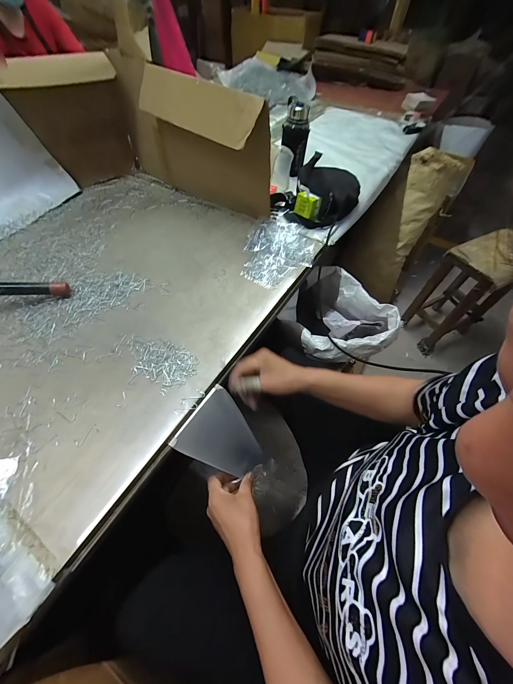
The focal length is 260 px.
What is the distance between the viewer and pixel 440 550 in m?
0.184

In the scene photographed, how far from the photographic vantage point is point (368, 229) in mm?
1368

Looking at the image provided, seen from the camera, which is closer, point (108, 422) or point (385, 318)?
point (108, 422)

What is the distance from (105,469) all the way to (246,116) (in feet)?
2.154

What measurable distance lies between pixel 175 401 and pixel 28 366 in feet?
0.895

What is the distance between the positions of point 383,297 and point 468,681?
6.058ft

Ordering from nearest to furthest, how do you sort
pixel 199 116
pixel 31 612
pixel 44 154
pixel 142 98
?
pixel 31 612 < pixel 199 116 < pixel 142 98 < pixel 44 154

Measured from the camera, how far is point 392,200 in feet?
4.371

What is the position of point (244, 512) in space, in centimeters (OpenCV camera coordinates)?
(-1.8, 25.0, 37.5)

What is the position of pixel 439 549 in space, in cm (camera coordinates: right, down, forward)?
(13.2, 15.0, 18.5)

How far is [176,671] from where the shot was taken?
1.186ft

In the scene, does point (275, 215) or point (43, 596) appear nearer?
point (43, 596)

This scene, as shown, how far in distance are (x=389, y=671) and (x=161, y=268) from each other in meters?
0.647

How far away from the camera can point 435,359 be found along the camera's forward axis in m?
1.378

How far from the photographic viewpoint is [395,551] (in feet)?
0.702

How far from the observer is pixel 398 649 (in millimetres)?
177

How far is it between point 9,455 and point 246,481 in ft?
1.146

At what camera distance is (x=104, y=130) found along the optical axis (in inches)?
29.59

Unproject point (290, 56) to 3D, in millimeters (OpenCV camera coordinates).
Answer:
(243, -2034, 1818)

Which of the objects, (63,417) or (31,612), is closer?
(31,612)

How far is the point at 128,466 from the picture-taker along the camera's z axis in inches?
14.02

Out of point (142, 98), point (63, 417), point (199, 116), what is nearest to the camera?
point (63, 417)

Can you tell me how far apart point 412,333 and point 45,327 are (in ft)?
5.400
